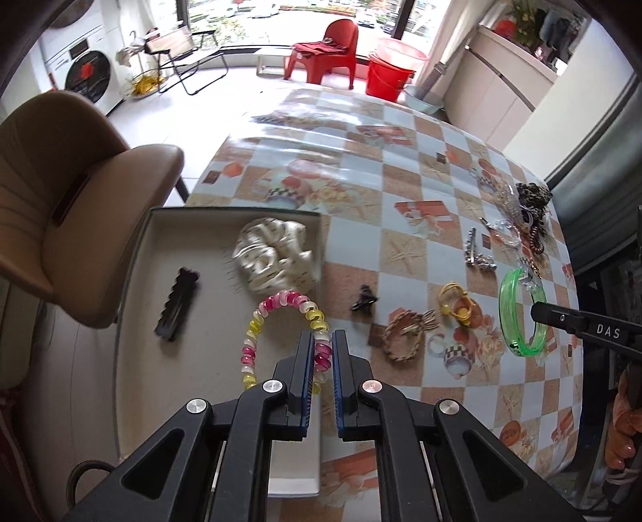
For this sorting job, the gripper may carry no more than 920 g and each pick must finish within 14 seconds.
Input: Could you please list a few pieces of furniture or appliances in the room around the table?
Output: brown chair, folding chair, red chair, washing machine
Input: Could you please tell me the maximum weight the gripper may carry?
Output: 920 g
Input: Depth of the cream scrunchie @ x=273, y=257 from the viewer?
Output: The distance between the lens and the cream scrunchie @ x=273, y=257 is 23.1 cm.
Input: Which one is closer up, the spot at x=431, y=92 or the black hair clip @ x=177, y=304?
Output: Between the spot at x=431, y=92 and the black hair clip @ x=177, y=304, the one that comes first in depth is the black hair clip @ x=177, y=304.
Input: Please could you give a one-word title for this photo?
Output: Accessories
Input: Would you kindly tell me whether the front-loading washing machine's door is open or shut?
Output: The washing machine's door is shut.
